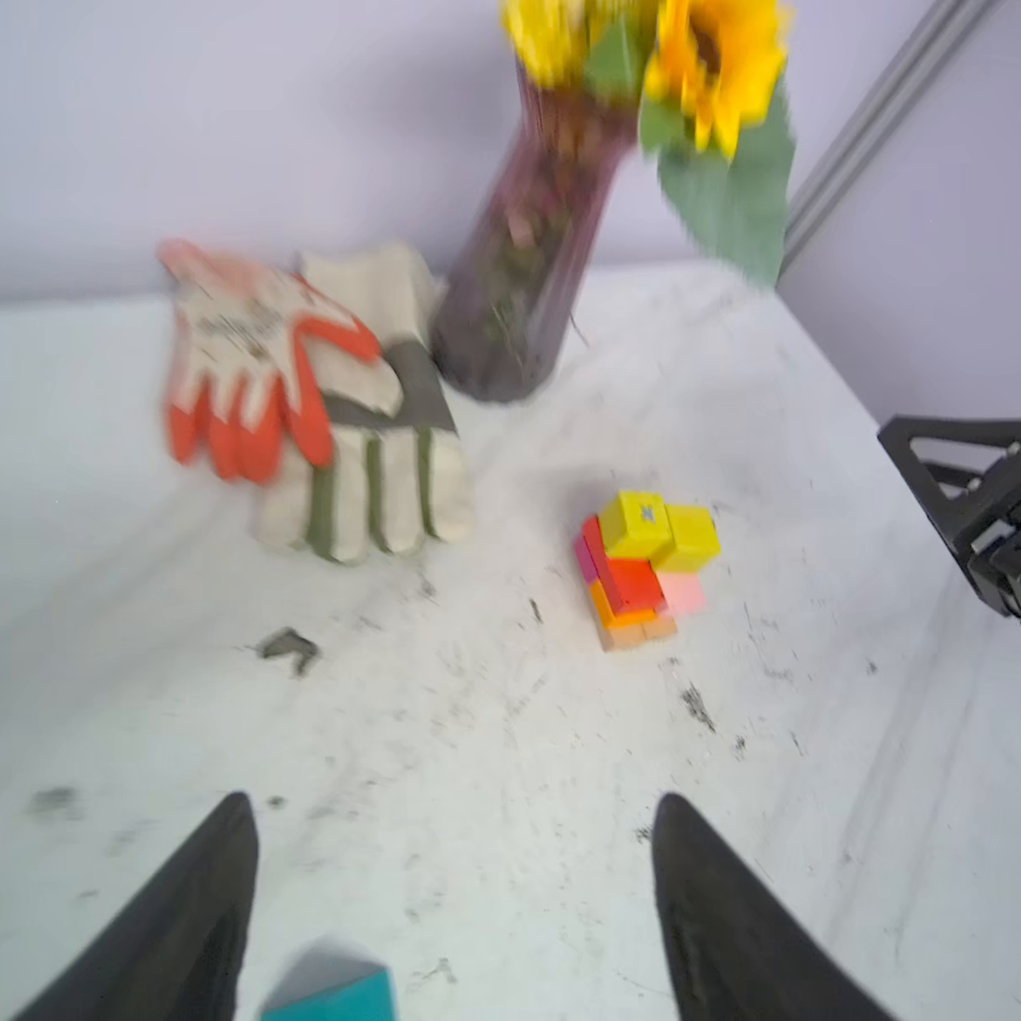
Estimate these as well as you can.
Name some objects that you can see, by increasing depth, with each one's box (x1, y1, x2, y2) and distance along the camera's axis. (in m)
yellow sunflower: [645, 0, 786, 159], 0.262 m
yellow block: [599, 492, 670, 560], 0.336 m
yellow block: [650, 506, 721, 573], 0.338 m
red block: [583, 516, 665, 615], 0.350 m
pink block: [657, 572, 706, 616], 0.357 m
work glove: [158, 240, 381, 483], 0.380 m
work glove: [257, 243, 473, 563], 0.385 m
glass vase: [431, 70, 636, 402], 0.396 m

